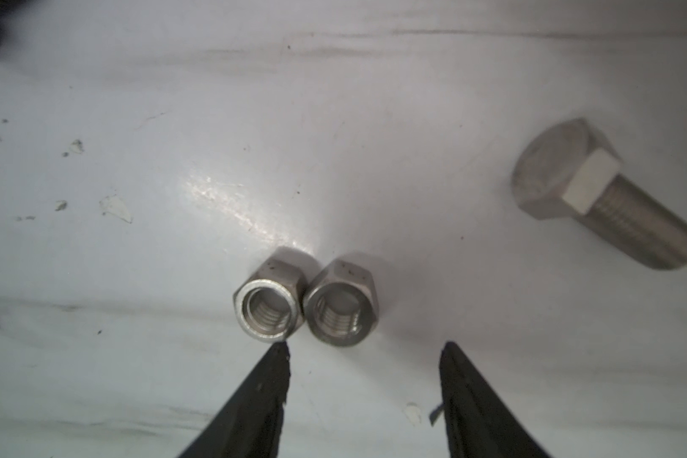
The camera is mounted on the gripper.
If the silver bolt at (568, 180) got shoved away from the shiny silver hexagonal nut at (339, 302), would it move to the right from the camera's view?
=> yes
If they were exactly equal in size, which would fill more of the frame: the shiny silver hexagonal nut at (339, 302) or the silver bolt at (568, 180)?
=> the silver bolt
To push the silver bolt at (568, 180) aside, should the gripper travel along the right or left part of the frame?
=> right
